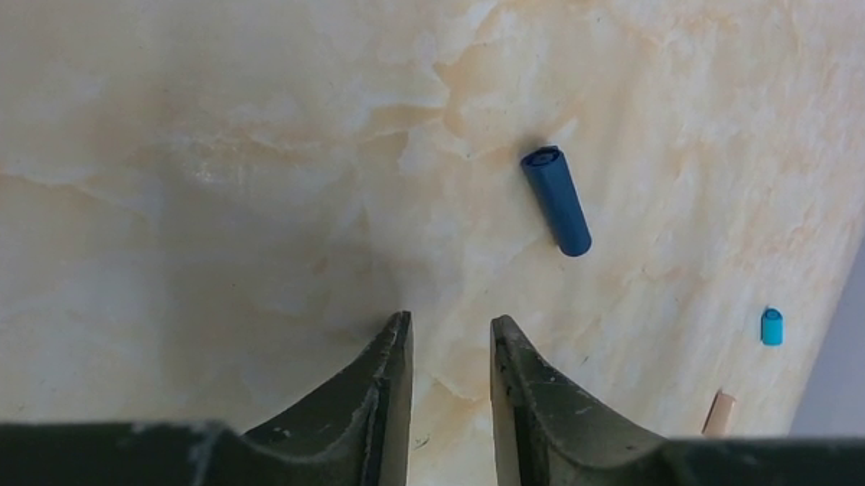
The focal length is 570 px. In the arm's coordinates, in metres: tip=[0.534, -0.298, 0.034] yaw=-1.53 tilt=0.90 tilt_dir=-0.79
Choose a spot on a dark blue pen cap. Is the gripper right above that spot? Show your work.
Dark blue pen cap: pixel (557, 199)
Where the gripper would land: (422, 315)
Gap right in the picture ≈ 0.044 m
Gap up in the picture ≈ 0.028 m
Picture right, in the arm's axes = (cos(yaw), sin(yaw)) = (cos(-1.53), sin(-1.53)) = (0.041, -0.999)
Picture up, in the arm's axes = (-sin(yaw), cos(yaw)) = (0.999, 0.041)
Move = gap right * picture right + gap up * picture up = 0.044 * (0.041, -0.999) + 0.028 * (0.999, 0.041) = (0.030, -0.043) m
Goal = tip + move = (0.534, -0.298) + (0.030, -0.043) = (0.564, -0.341) m
Length of the move = sqrt(0.030^2 + (-0.043)^2) = 0.052 m
Lined up (within 0.02 m)? 0.052 >= 0.02, so no
